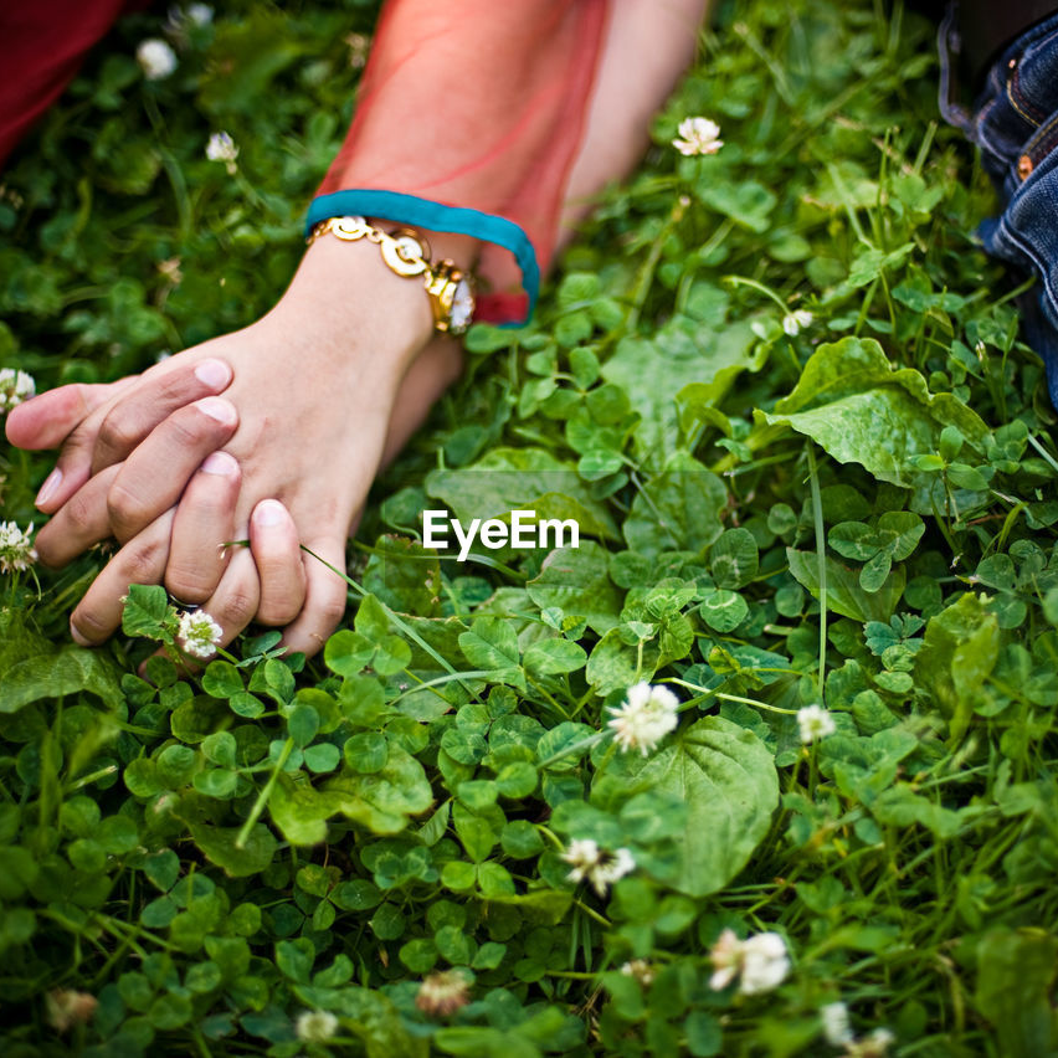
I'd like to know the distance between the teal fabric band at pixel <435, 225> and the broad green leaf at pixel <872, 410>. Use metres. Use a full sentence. From the teal fabric band at pixel <435, 225> to the broad green leaf at pixel <872, 410> it is 0.176 metres.
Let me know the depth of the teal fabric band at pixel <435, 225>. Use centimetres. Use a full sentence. The depth of the teal fabric band at pixel <435, 225> is 44.7 centimetres.
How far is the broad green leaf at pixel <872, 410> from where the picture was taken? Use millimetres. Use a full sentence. The broad green leaf at pixel <872, 410> sits 402 millimetres from the camera.
